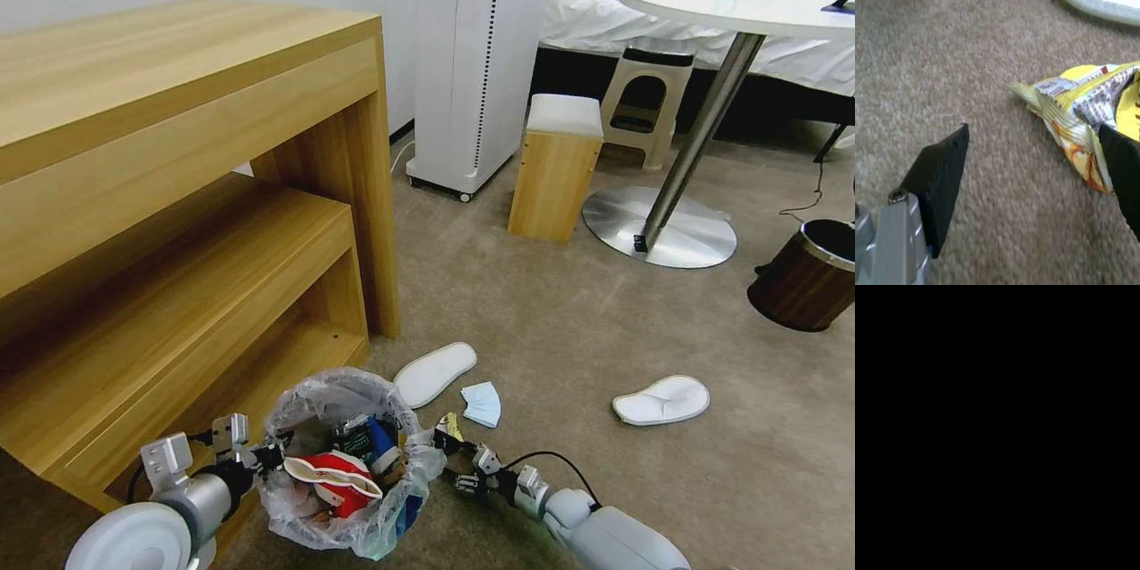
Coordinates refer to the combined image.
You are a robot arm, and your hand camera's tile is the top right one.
### What is the Euclidean distance between the yellow wrapper at 1096,109 and point 877,147?
about 0.125 m

### What's the depth to the yellow wrapper at 1096,109?
about 0.121 m

### Need the farther of point 857,125 and point 915,204 from the camera.
point 857,125

### Estimate the distance that separates point 1048,170 and point 1133,132.
about 0.057 m

### Point 1033,179 is how far from point 857,125?
about 0.108 m

### Find the distance between point 915,204 and point 1024,134.
about 0.078 m

